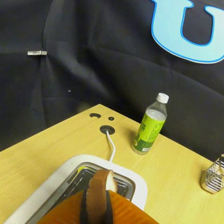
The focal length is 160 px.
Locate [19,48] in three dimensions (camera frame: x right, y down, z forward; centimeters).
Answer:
(-41.5, -35.7, 57.7)

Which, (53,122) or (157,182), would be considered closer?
(157,182)

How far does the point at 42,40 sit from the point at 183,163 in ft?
2.912

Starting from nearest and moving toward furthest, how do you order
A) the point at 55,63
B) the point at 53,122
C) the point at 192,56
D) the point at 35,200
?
the point at 35,200, the point at 192,56, the point at 55,63, the point at 53,122

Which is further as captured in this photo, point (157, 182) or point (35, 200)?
point (157, 182)

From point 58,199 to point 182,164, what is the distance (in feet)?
1.461

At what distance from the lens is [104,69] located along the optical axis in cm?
69.4

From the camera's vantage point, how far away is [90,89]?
2.518ft

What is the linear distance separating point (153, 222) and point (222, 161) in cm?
46.1

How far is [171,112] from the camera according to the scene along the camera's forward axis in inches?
23.38

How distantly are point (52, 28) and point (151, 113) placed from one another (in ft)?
2.282

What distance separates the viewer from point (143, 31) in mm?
537

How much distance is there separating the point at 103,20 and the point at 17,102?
0.611m

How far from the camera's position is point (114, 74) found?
675 millimetres

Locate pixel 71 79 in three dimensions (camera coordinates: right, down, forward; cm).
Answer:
(-21.2, -20.2, 79.0)

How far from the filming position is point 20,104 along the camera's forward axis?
69.7 cm

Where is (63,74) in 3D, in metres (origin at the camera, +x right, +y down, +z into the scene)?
(-0.252, -0.236, 0.781)

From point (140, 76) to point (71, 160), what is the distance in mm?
516

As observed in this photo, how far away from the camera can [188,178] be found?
0.399 metres

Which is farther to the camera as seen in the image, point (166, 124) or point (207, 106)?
point (166, 124)

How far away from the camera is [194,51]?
0.466m

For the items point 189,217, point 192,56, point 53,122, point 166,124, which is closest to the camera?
point 189,217

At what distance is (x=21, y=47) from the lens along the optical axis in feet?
1.922
